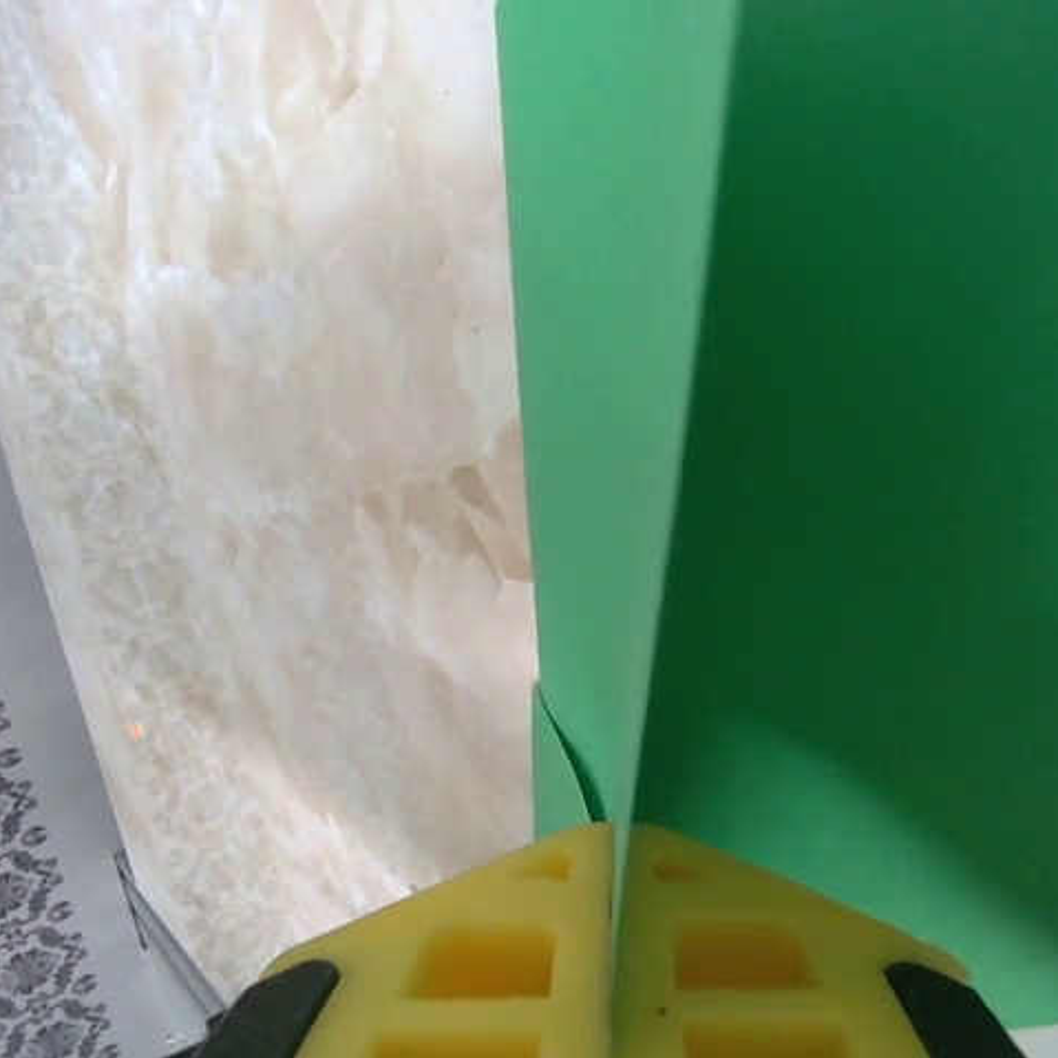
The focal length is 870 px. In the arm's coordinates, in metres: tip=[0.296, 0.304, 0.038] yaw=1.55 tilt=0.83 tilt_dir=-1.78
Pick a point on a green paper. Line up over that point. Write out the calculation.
Green paper: at (933, 573)
Where the gripper would land: (736, 793)
Gap right in the image ≈ 0.020 m
Gap up in the image ≈ 0.033 m
Image right, in the arm's axes = (cos(yaw), sin(yaw)) = (cos(1.55), sin(1.55)) = (0.021, 1.000)
Image up, in the arm's axes = (-sin(yaw), cos(yaw)) = (-1.000, 0.021)
Move = gap right × image right + gap up × image up = 0.020 × (0.021, 1.000) + 0.033 × (-1.000, 0.021) = (-0.033, 0.021) m
New position = tip + move = (0.296, 0.304) + (-0.033, 0.021) = (0.263, 0.325) m
Length of the move = √((-0.033)² + 0.021²) = 0.039 m
Lined up before the move (within 0.02 m)? 0.039 ≥ 0.02, so no
